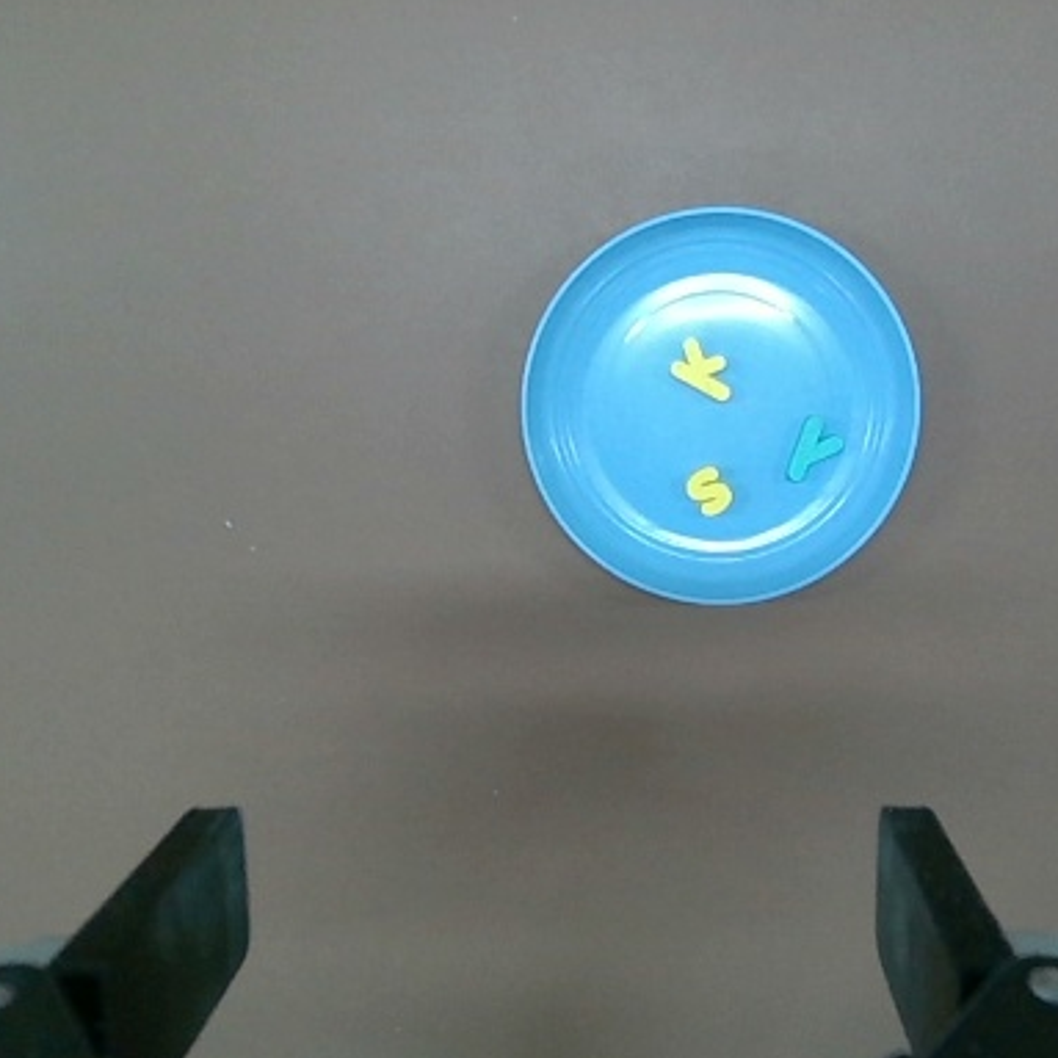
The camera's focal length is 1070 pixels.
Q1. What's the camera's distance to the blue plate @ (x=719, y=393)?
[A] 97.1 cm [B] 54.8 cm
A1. B

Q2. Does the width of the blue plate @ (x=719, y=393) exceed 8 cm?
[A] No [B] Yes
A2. B

